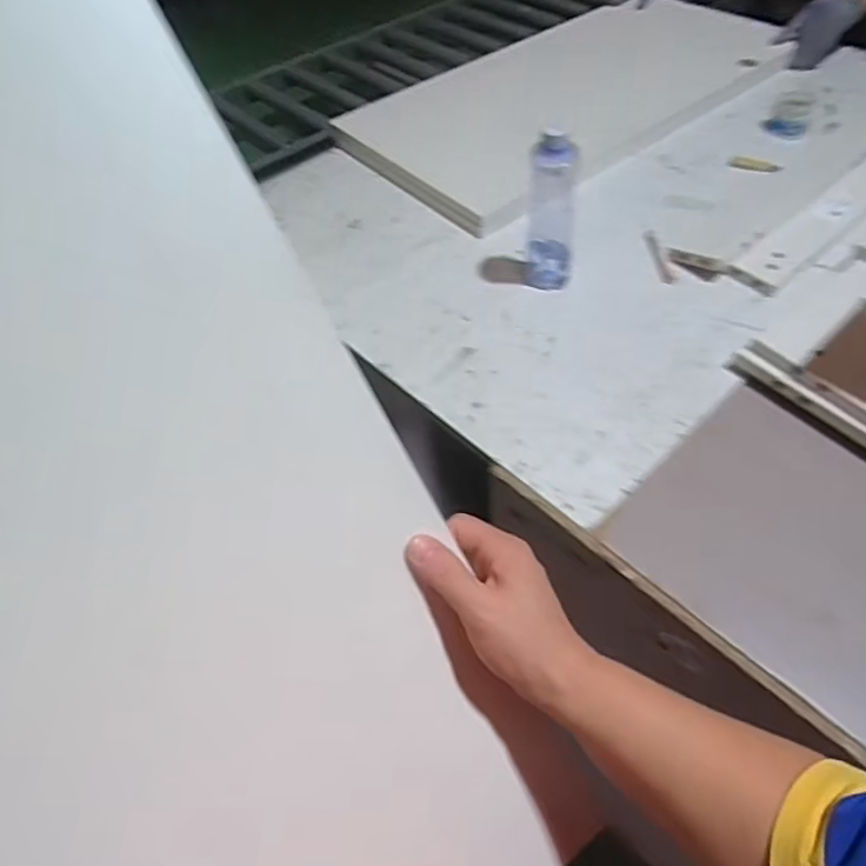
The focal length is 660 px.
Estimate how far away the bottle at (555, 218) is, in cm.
82.8
